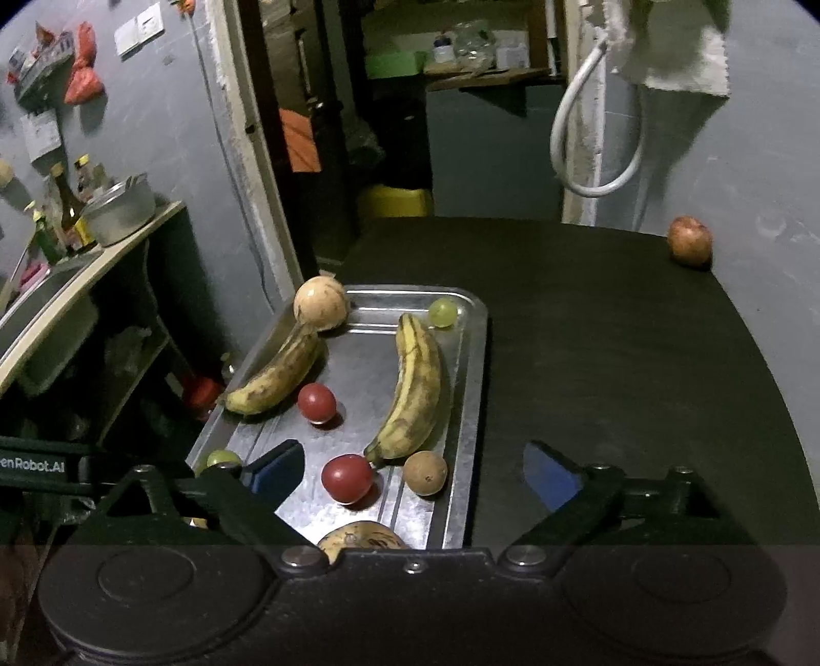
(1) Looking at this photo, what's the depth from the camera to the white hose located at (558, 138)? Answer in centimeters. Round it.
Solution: 51 cm.
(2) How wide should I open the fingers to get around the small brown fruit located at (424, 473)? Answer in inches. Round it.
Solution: 1 in.
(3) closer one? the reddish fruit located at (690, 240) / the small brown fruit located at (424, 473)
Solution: The small brown fruit.
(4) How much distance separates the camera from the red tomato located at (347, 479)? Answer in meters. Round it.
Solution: 0.22 m.
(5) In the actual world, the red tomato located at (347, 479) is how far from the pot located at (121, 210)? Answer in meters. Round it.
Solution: 0.87 m.
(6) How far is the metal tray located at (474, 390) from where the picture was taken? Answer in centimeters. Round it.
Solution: 27 cm.
